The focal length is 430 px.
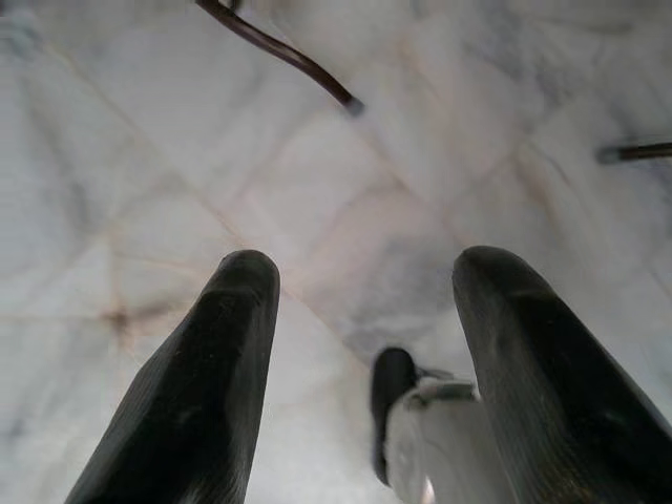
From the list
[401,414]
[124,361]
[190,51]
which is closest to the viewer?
[401,414]

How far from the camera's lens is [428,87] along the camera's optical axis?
698 millimetres

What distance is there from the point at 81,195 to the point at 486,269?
2.414 ft

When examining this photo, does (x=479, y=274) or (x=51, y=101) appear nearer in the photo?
(x=479, y=274)

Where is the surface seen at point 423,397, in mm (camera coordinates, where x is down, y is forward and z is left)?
(100, 299, -60)

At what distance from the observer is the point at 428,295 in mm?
654

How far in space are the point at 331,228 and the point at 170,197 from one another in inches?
10.15

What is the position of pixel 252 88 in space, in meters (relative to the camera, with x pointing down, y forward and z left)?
(-0.271, 0.697, 0.141)

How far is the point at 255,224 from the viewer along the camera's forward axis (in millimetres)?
666

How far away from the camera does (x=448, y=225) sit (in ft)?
2.189

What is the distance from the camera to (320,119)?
2.246ft

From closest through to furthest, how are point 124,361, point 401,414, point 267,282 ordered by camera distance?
point 267,282 → point 401,414 → point 124,361

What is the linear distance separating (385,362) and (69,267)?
0.503 metres

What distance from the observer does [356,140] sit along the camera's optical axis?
2.235ft

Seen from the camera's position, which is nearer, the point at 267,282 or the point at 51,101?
the point at 267,282

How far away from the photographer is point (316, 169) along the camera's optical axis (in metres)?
0.676

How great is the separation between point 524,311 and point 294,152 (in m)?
0.640

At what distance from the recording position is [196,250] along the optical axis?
66.2 centimetres

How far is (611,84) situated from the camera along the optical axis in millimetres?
802

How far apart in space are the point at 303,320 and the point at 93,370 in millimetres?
324

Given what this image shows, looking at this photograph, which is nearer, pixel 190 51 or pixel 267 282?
pixel 267 282

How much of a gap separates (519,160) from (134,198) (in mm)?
619

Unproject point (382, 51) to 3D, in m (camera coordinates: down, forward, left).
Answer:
(-0.335, 0.703, -0.073)
